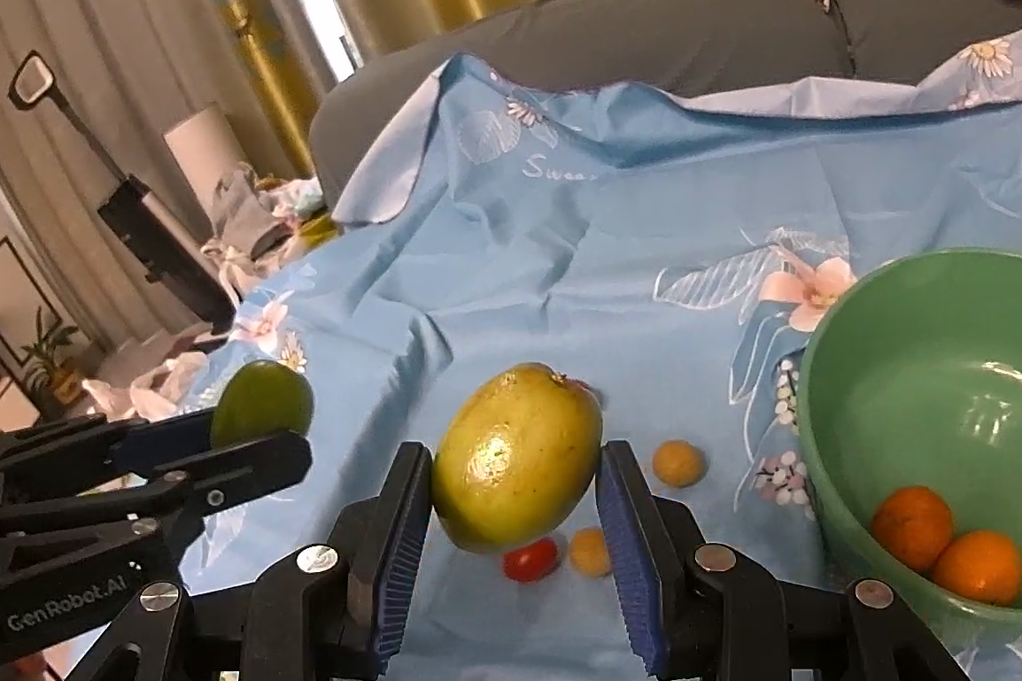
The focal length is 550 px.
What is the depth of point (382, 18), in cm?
101.1
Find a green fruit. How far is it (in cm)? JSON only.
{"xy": [264, 401], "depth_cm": 16.9}
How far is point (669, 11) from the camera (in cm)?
56.5
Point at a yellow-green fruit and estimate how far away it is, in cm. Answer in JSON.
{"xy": [515, 460], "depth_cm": 10.5}
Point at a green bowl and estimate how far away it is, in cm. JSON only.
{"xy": [928, 393], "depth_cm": 24.3}
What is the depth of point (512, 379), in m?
0.12
